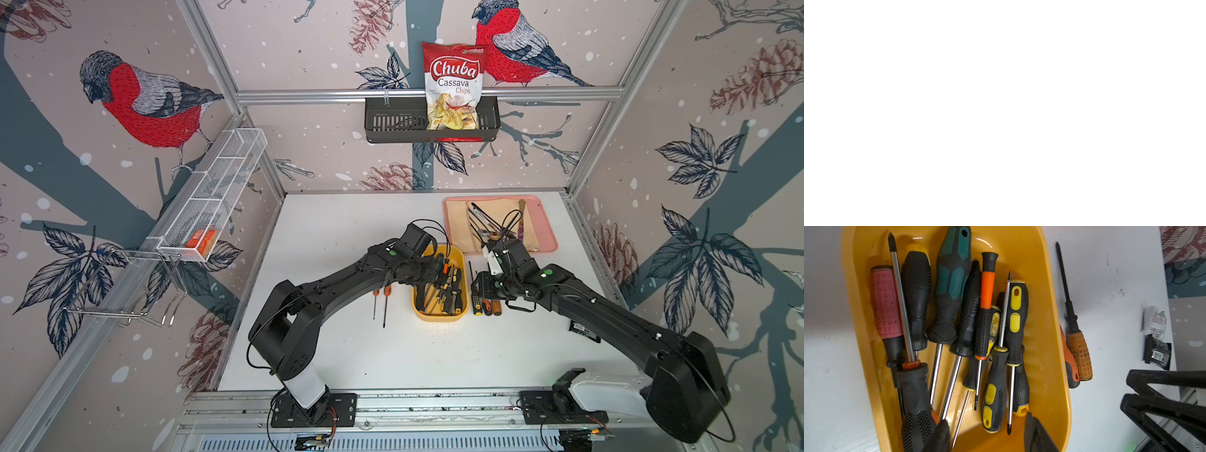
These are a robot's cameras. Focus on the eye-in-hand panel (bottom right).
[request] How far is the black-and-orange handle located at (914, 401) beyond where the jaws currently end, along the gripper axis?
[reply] The fingertips would come level with the black-and-orange handle located at (914, 401) after a forward move of 50 mm.
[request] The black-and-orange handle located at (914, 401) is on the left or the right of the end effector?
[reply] Measured against the claw, the black-and-orange handle located at (914, 401) lies left.
